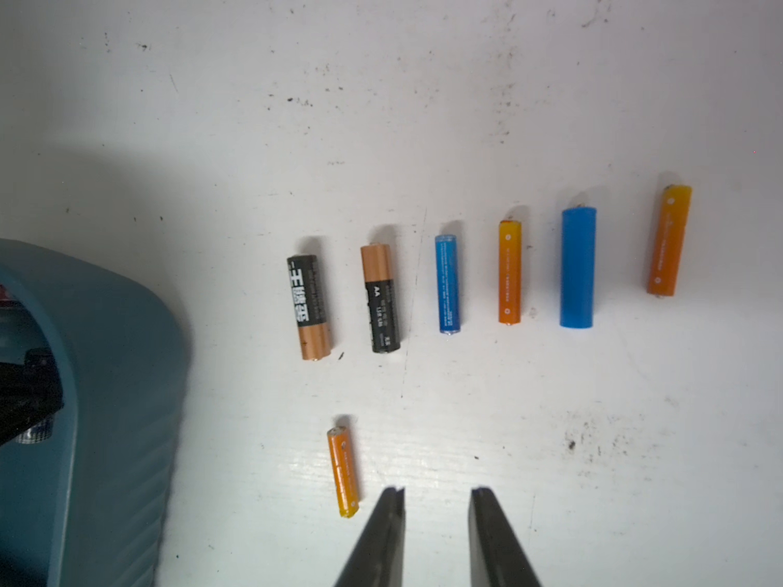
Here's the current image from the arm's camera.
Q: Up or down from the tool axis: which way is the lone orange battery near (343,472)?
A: It's down in the gripper's frame.
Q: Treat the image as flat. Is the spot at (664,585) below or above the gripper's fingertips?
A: In the image, the spot at (664,585) is below the gripper's fingertips.
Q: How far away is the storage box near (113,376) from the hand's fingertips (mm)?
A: 140 millimeters.
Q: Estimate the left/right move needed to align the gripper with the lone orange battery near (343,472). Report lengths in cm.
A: 4.5 centimeters left, more or less.
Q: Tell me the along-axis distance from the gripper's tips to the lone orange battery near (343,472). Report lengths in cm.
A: 6.5 centimeters ahead.
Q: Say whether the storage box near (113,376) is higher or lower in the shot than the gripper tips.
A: In the shot, the storage box near (113,376) appears higher than the gripper tips.
